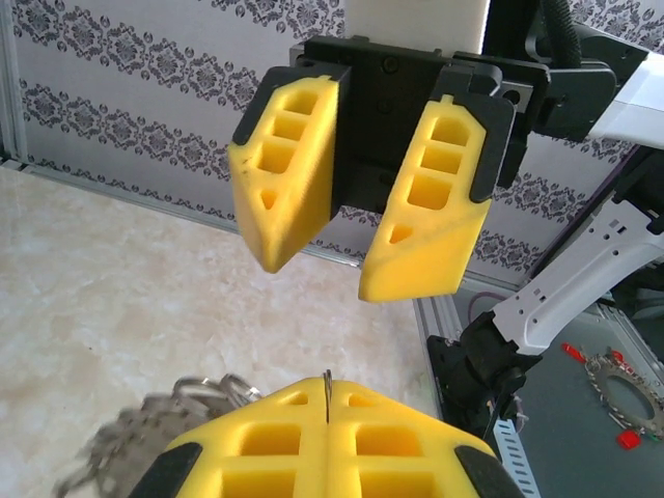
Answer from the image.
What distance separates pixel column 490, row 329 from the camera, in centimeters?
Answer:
The camera is 51.3 cm from pixel column 490, row 329.
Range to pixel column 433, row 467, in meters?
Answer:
Around 0.059 m.
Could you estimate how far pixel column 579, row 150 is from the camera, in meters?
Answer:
That's 0.689 m.
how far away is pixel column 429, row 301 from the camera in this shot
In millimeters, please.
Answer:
Maybe 739 mm.
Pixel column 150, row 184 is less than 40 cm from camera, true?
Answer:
no
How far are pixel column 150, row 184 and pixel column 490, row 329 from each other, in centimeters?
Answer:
Straight line: 61.5 cm.
